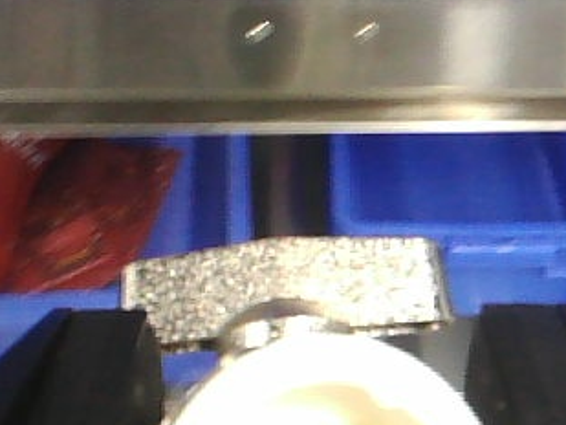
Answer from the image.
Question: i need the depth for the surface at (x=235, y=356)
Give it in centimeters. Round it.
Answer: Approximately 11 centimeters.

Question: Compute the depth of the surface at (x=72, y=19) in camera coordinates. Give it in centimeters. Round it.
Answer: Approximately 47 centimeters.

Question: how far is it the surface at (x=215, y=305) to the surface at (x=561, y=209)
Give it in centimeters. Round it.
Answer: Straight line: 91 centimeters.

Question: What is the distance between the camera and the surface at (x=215, y=305), in centimeters? Round it.
Answer: 13 centimeters, roughly.

Question: How much extra distance from the camera does the surface at (x=561, y=209) have compared with the surface at (x=244, y=83), in centimeters? Round it.
Answer: Roughly 50 centimeters.

Question: I'd like the distance from the camera to the surface at (x=178, y=63). Give it in centimeters. Round it.
Answer: Close to 48 centimeters.

